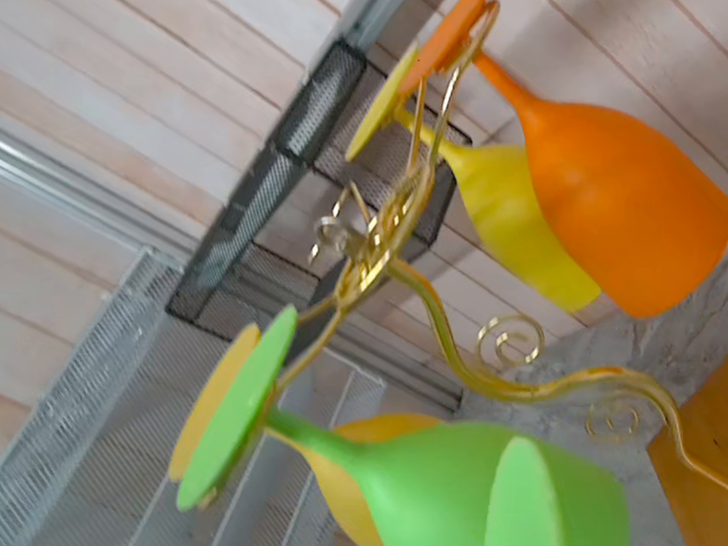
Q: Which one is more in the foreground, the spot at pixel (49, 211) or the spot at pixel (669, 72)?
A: spot at pixel (669, 72)
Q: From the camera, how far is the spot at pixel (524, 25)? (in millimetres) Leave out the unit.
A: 508
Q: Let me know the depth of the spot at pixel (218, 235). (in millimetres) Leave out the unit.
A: 728
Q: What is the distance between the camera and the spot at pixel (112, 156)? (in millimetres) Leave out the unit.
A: 844
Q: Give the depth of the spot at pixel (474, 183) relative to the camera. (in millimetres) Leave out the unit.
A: 406
